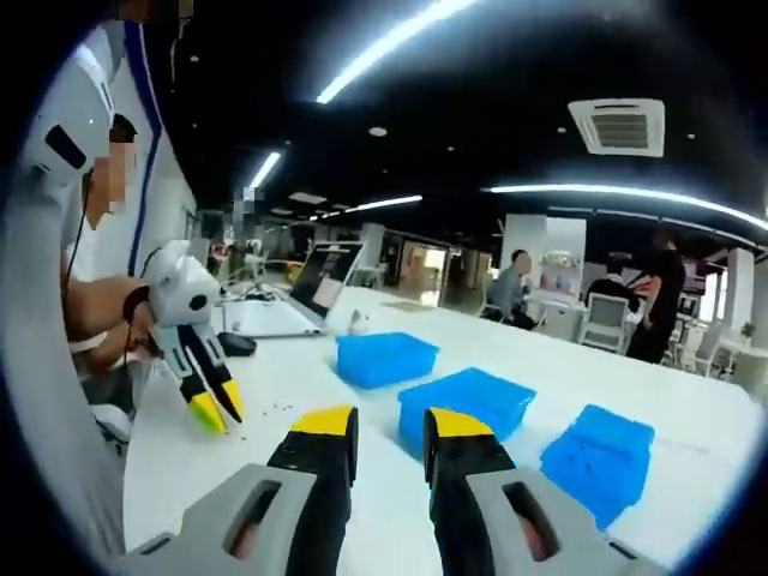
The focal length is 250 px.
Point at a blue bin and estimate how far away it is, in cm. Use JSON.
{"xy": [377, 366], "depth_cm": 38.7}
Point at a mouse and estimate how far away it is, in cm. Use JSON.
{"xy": [238, 347], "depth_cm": 40.6}
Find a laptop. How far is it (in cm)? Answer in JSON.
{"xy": [297, 315], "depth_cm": 73.1}
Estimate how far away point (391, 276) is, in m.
4.76
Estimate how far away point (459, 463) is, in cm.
6.4
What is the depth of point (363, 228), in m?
4.96
